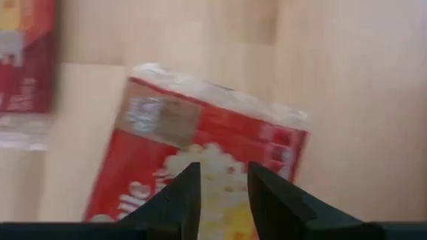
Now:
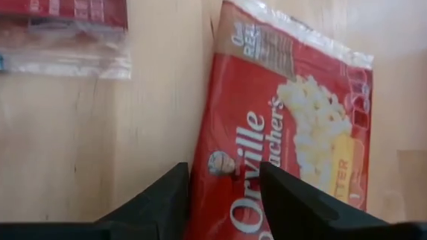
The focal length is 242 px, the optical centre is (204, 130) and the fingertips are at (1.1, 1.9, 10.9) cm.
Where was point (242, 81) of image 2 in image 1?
[129, 154]
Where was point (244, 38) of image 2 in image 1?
[139, 113]
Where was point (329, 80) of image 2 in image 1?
[239, 145]
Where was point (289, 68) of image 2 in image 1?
[184, 138]
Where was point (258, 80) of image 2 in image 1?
[146, 152]
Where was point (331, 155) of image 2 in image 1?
[225, 226]
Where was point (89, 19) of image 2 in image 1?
[19, 109]
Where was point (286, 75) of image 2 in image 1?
[178, 146]
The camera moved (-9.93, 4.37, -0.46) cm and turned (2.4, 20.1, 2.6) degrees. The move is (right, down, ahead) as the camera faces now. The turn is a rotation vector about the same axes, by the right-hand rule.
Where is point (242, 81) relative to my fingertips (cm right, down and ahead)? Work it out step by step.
In image 1: (129, 154)
Lens distortion: small
Without the rotation = (129, 154) rotated by (-2.4, -20.1, -2.6) degrees = (20, 177)
Parallax in x = 20 − 242 = -222 px
Pixels from centre = 20 − 204 = -184 px
Depth = (focal length × move right − pixels from centre × move ahead) / parallax = (242 × (-9.93) − (-184) × (-0.46)) / (-222) = (-2403.06 − 84.64) / (-222) = -2487.7 / (-222) = 11.2 cm
Right of the camera = (x − centre x) × depth / focal length = (242 − 204) × 11.2 / 242 = 1.8 cm
Down from the camera = (y − centre y) × depth / focal length = (81 − 130) × 11.2 / 242 = -2.3 cm
From the fingertips = (right, down, depth) − fingertips = (1.8, -2.3, 11.2) − (1.1, 1.9, 10.9) = (0.7, -4.2, 0.3) cm
Between the fingers? no
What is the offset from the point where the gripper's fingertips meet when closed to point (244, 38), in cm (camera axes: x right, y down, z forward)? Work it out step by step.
In image 1: (139, 113)
Lens distortion: small
Without the rotation = (139, 113) rotated by (-2.4, -20.1, -2.6) degrees = (33, 127)
Parallax in x = 33 − 244 = -211 px
Pixels from centre = 33 − 204 = -171 px
Depth = (focal length × move right − pixels from centre × move ahead) / parallax = (242 × (-9.93) − (-171) × (-0.46)) / (-211) = (-2403.06 − 78.66) / (-211) = -2481.72 / (-211) = 11.8 cm
Right of the camera = (x − centre x) × depth / focal length = (244 − 204) × 11.8 / 242 = 2.0 cm
Down from the camera = (y − centre y) × depth / focal length = (38 − 130) × 11.8 / 242 = -4.5 cm
From the fingertips = (right, down, depth) − fingertips = (2.0, -4.5, 11.8) − (1.1, 1.9, 10.9) = (0.9, -6.4, 0.9) cm
Between the fingers? no
